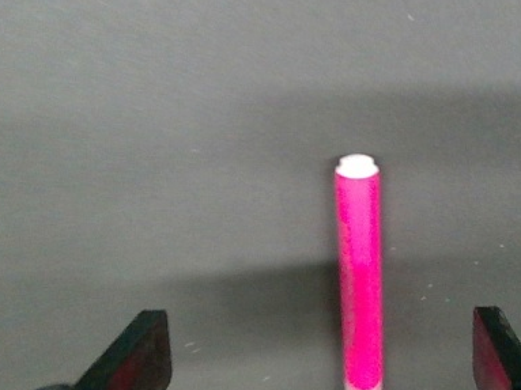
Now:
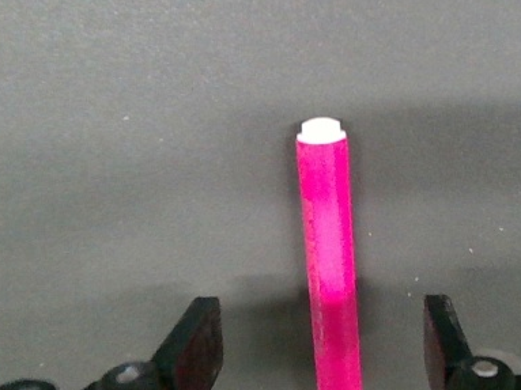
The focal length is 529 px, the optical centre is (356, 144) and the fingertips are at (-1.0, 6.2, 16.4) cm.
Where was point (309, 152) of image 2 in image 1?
[347, 184]
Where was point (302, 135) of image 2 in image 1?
[340, 168]
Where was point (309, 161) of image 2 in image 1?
[346, 191]
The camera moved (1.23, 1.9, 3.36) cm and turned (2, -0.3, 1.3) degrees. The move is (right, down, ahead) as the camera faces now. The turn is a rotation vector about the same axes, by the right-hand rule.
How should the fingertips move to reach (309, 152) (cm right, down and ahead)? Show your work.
In image 1: (347, 184)
Lens distortion: small
Corrected for the turn = (347, 184) rotated by (-2, 0.3, -1.3) degrees = (351, 203)
Shift in y = 203 − 152 = 51 px
Pixels from centre = 203 − 144 = 59 px
Depth = (focal length × move down − pixels from centre × move ahead) / shift = (529 × 1.9 − 59 × 3.36) / 51 = (1005.1 − 198.24) / 51 = 806.86 / 51 = 15.8 cm
Right of the camera = (x − centre x) × depth / focal length = (309 − 356) × 15.8 / 529 = -1.4 cm
Down from the camera = (y − centre y) × depth / focal length = (152 − 144) × 15.8 / 529 = 0.2 cm
From the fingertips = (right, down, depth) − fingertips = (-1.4, 0.2, 15.8) − (-1.0, 6.2, 16.4) = (-0.4, -6.0, -0.6) cm
Between the fingers? no
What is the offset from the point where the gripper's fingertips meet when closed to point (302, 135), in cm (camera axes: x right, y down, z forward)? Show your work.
In image 1: (340, 168)
Lens distortion: small
Corrected for the turn = (340, 168) rotated by (-2, 0.3, -1.3) degrees = (343, 187)
Shift in y = 187 − 135 = 52 px
Pixels from centre = 187 − 144 = 43 px
Depth = (focal length × move down − pixels from centre × move ahead) / shift = (529 × 1.9 − 43 × 3.36) / 52 = (1005.1 − 144.48) / 52 = 860.62 / 52 = 16.6 cm
Right of the camera = (x − centre x) × depth / focal length = (302 − 356) × 16.6 / 529 = -1.7 cm
Down from the camera = (y − centre y) × depth / focal length = (135 − 144) × 16.6 / 529 = -0.3 cm
From the fingertips = (right, down, depth) − fingertips = (-1.7, -0.3, 16.6) − (-1.0, 6.2, 16.4) = (-0.7, -6.5, 0.2) cm
Between the fingers? no
